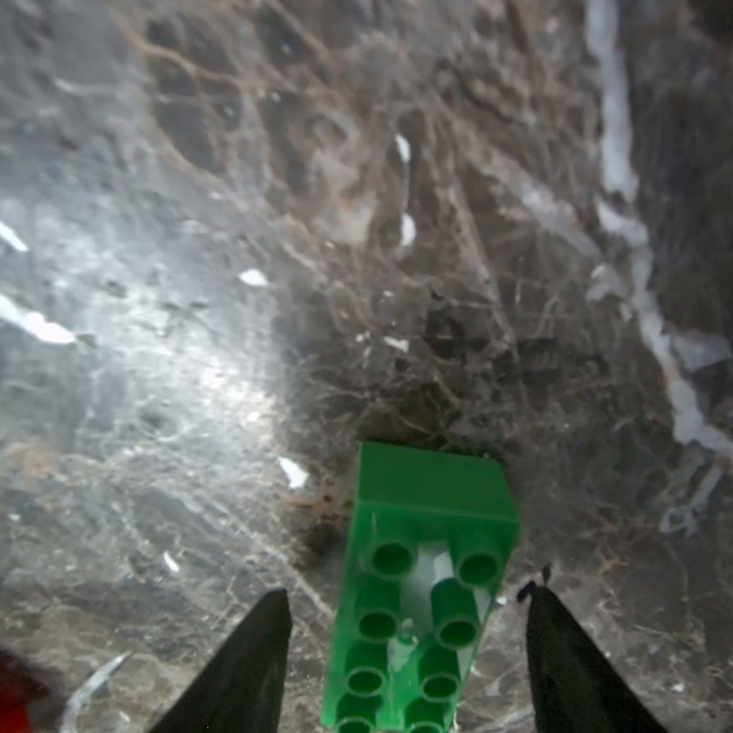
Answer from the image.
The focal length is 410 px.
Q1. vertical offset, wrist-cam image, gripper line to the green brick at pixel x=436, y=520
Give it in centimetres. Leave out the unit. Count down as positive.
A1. -3.2

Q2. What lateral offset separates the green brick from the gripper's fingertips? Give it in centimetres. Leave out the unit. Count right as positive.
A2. 0.6

